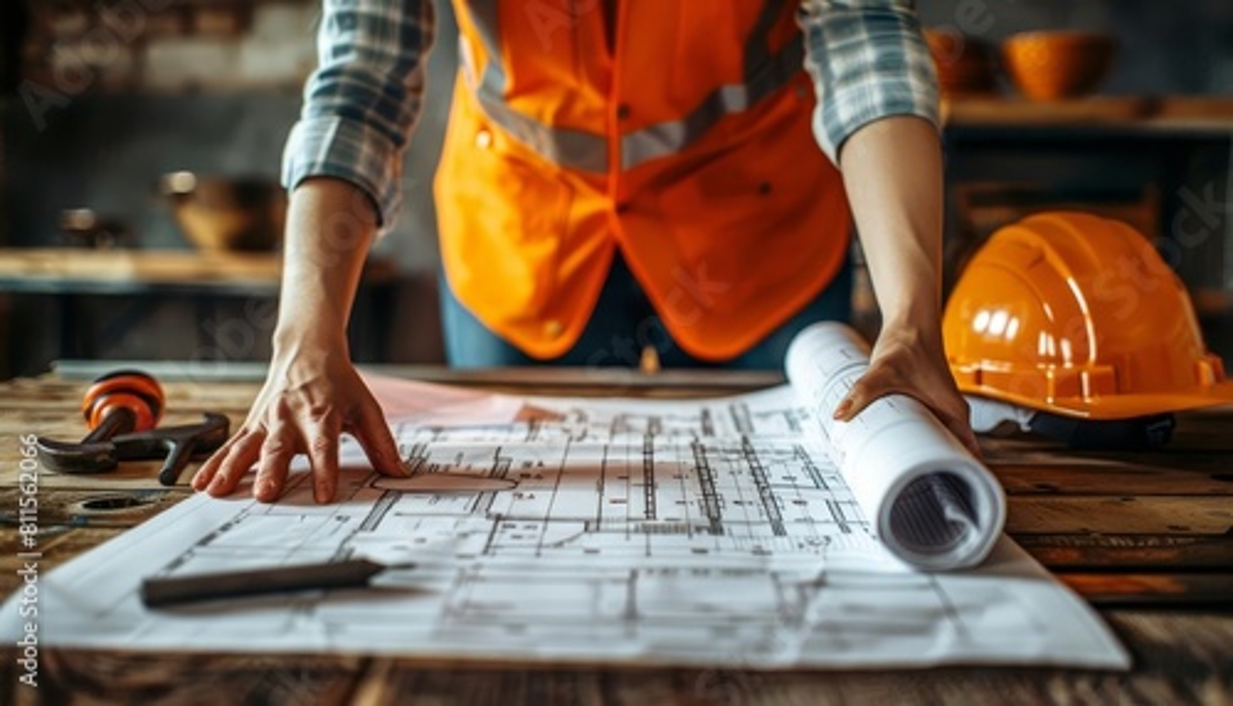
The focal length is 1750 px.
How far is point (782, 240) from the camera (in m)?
2.082
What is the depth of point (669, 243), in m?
2.011
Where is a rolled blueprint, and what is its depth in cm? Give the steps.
Position in the image: (898, 460)
Edge pixels: (797, 336), (980, 561)
Apparent size = sqrt((980 - 797)^2 + (561 - 336)^2) = 290 px
Actual size ≈ 20.4 cm
Depth = focal length * actual size / apparent size = 1750 * 20.4 / 290 = 123.1 cm
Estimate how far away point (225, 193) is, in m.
3.821
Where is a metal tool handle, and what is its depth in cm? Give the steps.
Position in the image: (257, 581)
Edge pixels: (141, 593), (383, 568)
Apparent size = sqrt((383 - 141)^2 + (593 - 568)^2) = 243 px
Actual size ≈ 15.6 cm
Depth = focal length * actual size / apparent size = 1750 * 15.6 / 243 = 112.3 cm
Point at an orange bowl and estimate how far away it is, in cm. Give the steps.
Position in the image: (1056, 62)
Edge pixels: (1004, 65), (1110, 60)
Apparent size = sqrt((1110 - 1004)^2 + (65 - 60)^2) = 106 px
Actual size ≈ 21.0 cm
Depth = focal length * actual size / apparent size = 1750 * 21.0 / 106 = 346.7 cm
